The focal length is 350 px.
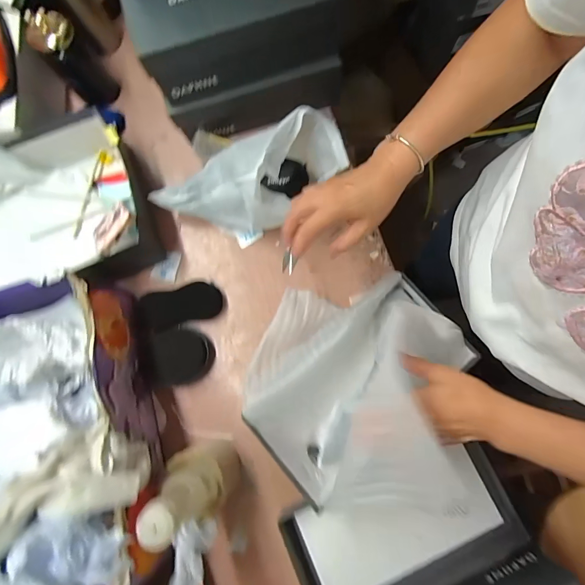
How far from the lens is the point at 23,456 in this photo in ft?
1.398

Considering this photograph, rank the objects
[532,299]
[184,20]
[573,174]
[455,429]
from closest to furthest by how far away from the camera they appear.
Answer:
[573,174], [532,299], [455,429], [184,20]

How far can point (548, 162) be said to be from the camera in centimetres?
22.8

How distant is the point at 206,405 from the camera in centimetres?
57.4

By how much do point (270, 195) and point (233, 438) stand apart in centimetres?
37.8

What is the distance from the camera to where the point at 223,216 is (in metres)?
0.584

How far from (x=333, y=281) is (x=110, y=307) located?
336 mm

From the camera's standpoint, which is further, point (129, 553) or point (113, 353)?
point (113, 353)

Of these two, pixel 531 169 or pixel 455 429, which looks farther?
pixel 455 429

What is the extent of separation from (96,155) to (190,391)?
0.460 meters

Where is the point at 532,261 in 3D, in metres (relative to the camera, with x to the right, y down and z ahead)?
(0.210, -0.028, 0.283)

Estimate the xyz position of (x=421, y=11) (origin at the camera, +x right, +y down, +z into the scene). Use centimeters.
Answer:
(33.6, -73.4, 84.0)

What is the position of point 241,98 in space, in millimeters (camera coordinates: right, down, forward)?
(-83, -324, 570)

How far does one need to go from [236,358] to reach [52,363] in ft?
0.791

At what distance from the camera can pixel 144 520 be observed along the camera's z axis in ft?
1.248

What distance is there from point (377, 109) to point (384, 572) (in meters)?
1.165

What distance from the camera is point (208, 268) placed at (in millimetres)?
608

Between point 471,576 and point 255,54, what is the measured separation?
812mm

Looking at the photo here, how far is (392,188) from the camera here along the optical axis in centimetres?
35.4

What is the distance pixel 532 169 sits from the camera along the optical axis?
9.86 inches

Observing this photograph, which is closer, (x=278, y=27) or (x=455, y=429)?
(x=455, y=429)

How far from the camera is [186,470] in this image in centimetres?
49.2

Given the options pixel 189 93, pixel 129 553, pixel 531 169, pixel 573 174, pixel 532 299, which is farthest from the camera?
pixel 189 93
